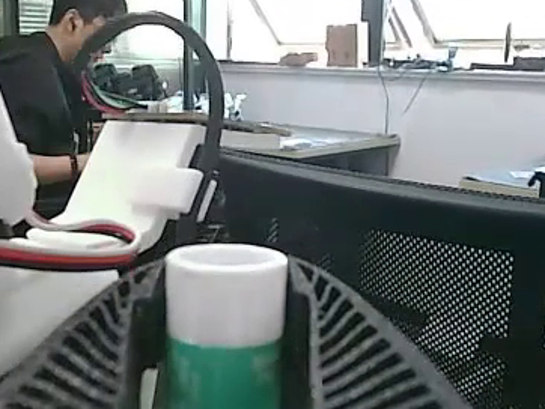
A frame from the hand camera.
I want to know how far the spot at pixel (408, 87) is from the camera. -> Roughly 113.0 inches
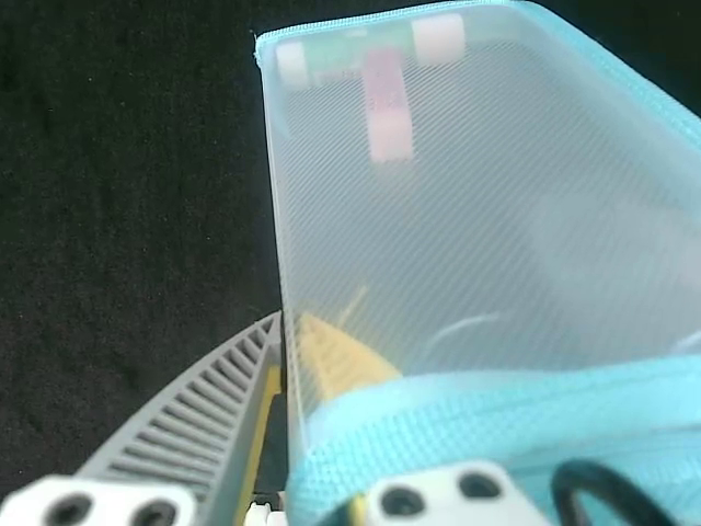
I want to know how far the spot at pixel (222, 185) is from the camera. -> Roughly 9.1 inches
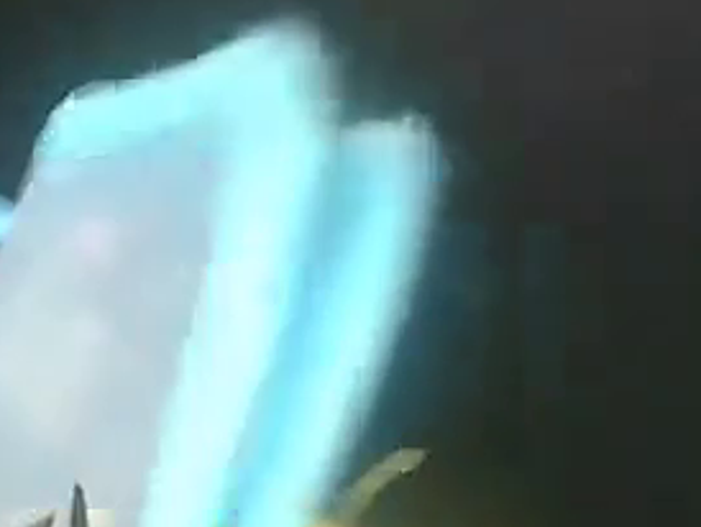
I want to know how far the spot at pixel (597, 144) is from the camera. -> Roughly 12.8 inches
